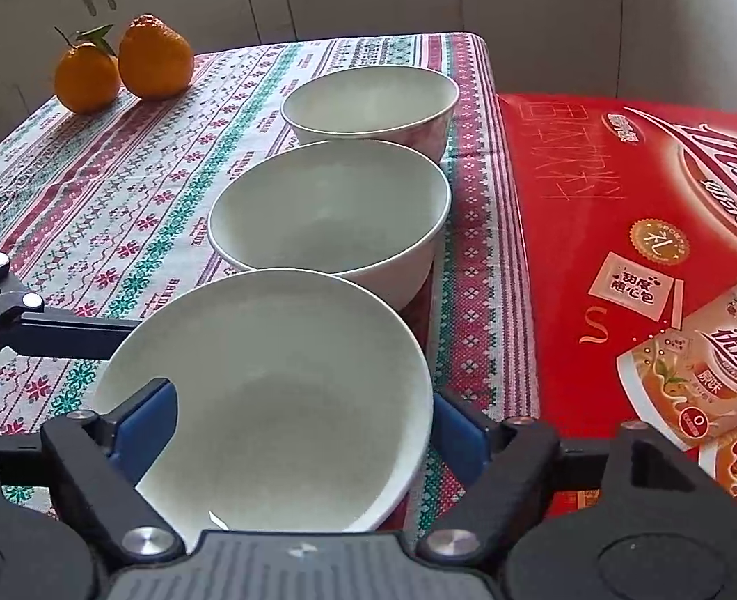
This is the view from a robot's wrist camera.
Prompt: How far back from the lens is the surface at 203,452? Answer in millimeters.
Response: 161 mm

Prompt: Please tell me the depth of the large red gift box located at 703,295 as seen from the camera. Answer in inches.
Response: 9.7 in

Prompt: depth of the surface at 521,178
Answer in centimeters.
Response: 33.2 cm

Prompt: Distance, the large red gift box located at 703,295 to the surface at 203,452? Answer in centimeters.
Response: 26.1 cm

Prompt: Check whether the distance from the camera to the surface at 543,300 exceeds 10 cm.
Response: yes

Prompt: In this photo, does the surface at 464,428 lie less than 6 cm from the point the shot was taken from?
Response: no

